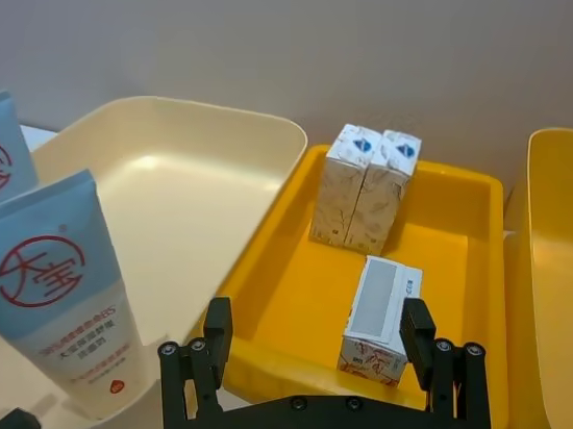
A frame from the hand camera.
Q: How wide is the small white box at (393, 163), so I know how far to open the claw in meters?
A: 0.034
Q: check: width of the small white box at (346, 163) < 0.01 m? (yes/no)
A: No
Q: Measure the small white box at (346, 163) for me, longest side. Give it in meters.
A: 0.111
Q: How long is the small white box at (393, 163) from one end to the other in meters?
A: 0.112
